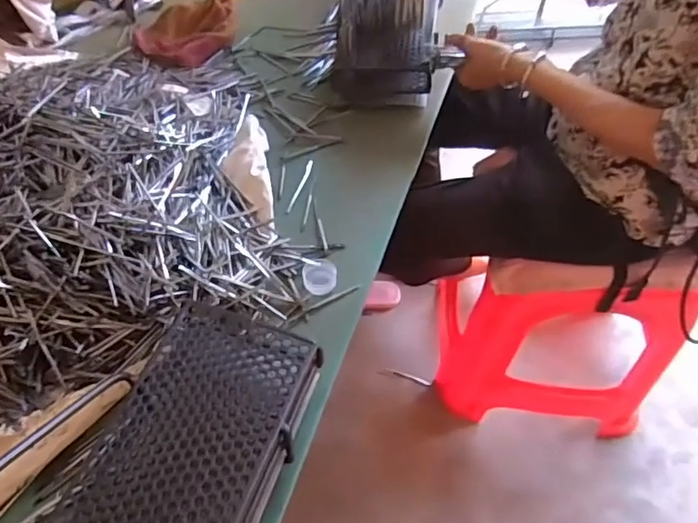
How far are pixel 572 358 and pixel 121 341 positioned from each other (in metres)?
1.109

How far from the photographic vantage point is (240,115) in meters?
0.857

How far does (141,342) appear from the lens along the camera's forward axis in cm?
57.9

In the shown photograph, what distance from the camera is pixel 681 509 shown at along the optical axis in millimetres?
1141

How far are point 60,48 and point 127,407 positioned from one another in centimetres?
84.0

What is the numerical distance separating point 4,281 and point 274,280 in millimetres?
308

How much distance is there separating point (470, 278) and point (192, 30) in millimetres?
765

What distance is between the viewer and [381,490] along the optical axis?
1.076 metres

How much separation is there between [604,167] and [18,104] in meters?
0.802

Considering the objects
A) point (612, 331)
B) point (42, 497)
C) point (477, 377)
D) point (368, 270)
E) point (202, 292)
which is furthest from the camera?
point (612, 331)

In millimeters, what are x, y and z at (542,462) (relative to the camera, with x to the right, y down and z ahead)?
(364, 390, 1115)

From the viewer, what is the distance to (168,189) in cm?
67.7

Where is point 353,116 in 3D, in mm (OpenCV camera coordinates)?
(2, -233, 878)

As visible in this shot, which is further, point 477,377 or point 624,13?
point 477,377

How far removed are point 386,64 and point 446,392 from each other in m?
0.682

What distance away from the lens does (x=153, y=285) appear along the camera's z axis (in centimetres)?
57.5

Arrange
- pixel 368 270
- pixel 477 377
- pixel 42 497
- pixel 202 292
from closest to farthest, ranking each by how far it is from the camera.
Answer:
pixel 42 497, pixel 202 292, pixel 368 270, pixel 477 377

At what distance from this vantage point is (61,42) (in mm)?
1017

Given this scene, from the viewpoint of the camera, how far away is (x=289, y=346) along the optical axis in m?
0.510

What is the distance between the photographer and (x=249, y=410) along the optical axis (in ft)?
1.544

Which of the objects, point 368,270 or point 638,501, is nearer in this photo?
point 368,270

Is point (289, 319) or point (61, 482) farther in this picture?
point (289, 319)

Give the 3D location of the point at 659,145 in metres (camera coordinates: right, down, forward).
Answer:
(0.336, -0.128, 0.653)
